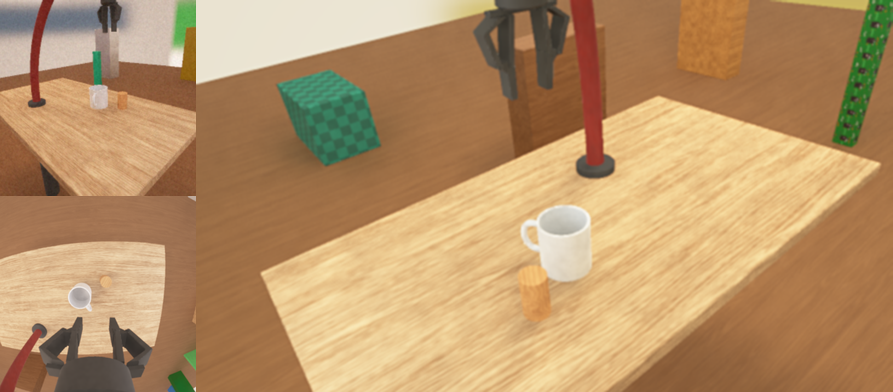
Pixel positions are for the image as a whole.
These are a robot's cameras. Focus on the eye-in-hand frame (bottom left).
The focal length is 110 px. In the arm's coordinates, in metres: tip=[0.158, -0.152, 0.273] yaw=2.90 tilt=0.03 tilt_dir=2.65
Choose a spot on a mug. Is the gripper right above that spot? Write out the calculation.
Mug: pixel (81, 296)
Spot straight below the gripper: (94, 286)
Error right in the picture ~ -0.059 m
Error up in the picture ~ -0.048 m
Picture right, in the arm's axes = (cos(yaw), sin(yaw)) = (cos(2.90), sin(2.90)) = (-0.971, 0.239)
Picture up, in the arm's axes = (-sin(yaw), cos(yaw)) = (-0.239, -0.971)
Move = error right * picture right + error up * picture up = -0.059 * (-0.971, 0.239) + (-0.048) * (-0.239, -0.971) = (0.069, 0.033) m
Goal = tip + move = (0.158, -0.152) + (0.069, 0.033) = (0.227, -0.119) m
Length of the move = sqrt(0.069**2 + 0.033**2) = 0.076 m
Lined up (within 0.02 m)? 0.076 >= 0.02, so no
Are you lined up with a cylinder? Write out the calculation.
Cylinder: pixel (105, 281)
Spot straight below the gripper: (94, 286)
Error right in the picture ~ 0.043 m
Error up in the picture ~ 0.033 m
Picture right, in the arm's axes = (cos(yaw), sin(yaw)) = (cos(2.90), sin(2.90)) = (-0.971, 0.239)
Picture up, in the arm's axes = (-sin(yaw), cos(yaw)) = (-0.239, -0.971)
Move = error right * picture right + error up * picture up = 0.043 * (-0.971, 0.239) + 0.033 * (-0.239, -0.971) = (-0.050, -0.022) m
Goal = tip + move = (0.158, -0.152) + (-0.050, -0.022) = (0.108, -0.174) m
Length of the move = sqrt((-0.050)**2 + (-0.022)**2) = 0.055 m
Lined up (within 0.02 m)? 0.055 >= 0.02, so no
